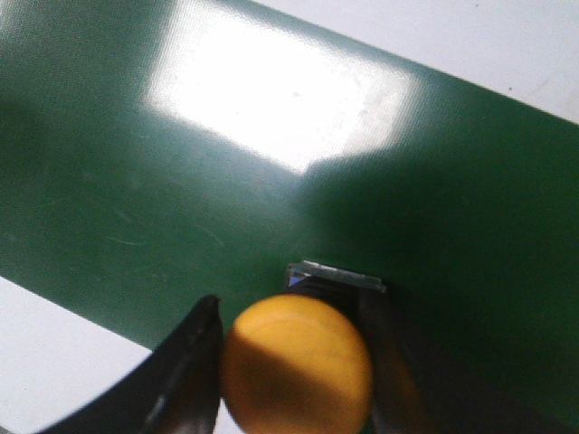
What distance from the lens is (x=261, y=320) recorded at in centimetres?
9.6

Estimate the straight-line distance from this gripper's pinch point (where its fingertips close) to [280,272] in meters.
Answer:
0.061

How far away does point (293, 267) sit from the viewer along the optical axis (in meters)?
0.171

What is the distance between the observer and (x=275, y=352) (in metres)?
0.093

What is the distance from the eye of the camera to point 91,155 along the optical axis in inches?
7.54

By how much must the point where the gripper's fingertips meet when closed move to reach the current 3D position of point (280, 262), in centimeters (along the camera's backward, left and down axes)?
(-6.0, 0.5, -1.0)

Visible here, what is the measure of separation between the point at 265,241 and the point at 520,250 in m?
0.095

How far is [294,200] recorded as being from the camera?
175mm

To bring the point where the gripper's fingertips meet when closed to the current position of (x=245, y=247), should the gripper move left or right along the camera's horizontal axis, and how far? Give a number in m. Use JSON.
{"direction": "left", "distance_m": 0.020}

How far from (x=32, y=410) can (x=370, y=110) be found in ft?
0.902

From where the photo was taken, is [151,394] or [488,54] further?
[488,54]

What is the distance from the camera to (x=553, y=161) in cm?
15.9

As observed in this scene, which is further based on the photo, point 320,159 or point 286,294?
point 320,159

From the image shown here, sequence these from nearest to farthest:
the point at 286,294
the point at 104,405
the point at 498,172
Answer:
the point at 104,405, the point at 286,294, the point at 498,172

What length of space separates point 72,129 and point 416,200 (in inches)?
5.74

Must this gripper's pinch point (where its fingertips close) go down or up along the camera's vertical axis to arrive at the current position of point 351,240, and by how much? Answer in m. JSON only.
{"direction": "up", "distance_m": 0.019}

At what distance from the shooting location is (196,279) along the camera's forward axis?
0.185m

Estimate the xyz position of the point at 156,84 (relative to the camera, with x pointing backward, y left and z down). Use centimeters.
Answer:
(-18.4, 5.3, -5.0)

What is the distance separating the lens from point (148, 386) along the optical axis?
0.074 m

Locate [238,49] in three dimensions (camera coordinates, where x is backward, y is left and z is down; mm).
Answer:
(-177, 19, -62)

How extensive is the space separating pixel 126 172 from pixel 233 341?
117 mm

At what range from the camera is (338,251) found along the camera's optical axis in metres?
0.173

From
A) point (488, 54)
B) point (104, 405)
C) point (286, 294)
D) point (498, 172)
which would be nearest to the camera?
point (104, 405)

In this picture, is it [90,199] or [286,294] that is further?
[90,199]

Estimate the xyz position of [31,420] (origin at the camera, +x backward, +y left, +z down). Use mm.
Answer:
(-281, 160, 134)

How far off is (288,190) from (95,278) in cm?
9.3
